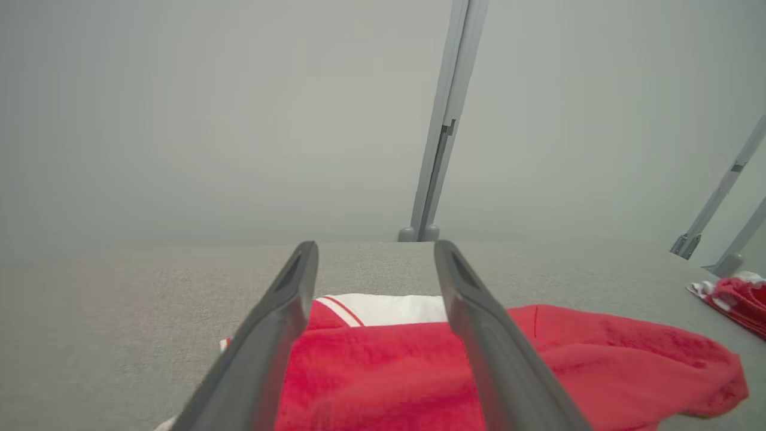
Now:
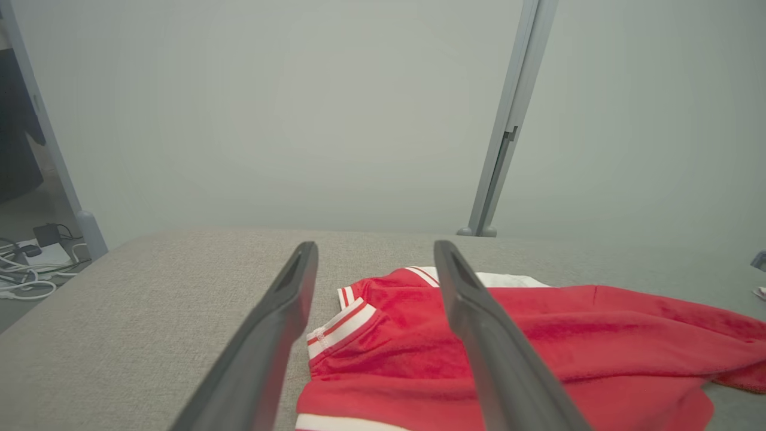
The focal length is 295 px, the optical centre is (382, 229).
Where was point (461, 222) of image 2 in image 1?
[403, 222]
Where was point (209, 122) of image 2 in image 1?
[89, 115]
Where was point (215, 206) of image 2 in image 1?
[109, 217]
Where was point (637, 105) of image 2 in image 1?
[571, 98]
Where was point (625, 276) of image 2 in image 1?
[566, 282]
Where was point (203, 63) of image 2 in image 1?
[74, 42]
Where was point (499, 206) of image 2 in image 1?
[441, 203]
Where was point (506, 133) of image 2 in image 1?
[444, 127]
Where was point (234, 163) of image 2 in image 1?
[127, 165]
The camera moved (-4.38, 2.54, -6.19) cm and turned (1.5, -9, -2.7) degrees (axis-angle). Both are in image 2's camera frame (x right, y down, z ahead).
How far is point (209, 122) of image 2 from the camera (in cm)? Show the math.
In image 1: (89, 115)
Lens distortion: too large to triangulate
Depth by eye ≈ 61.7 cm
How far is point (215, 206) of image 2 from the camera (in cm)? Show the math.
In image 1: (109, 217)
Lens distortion: too large to triangulate
Depth by eye ≈ 71.0 cm
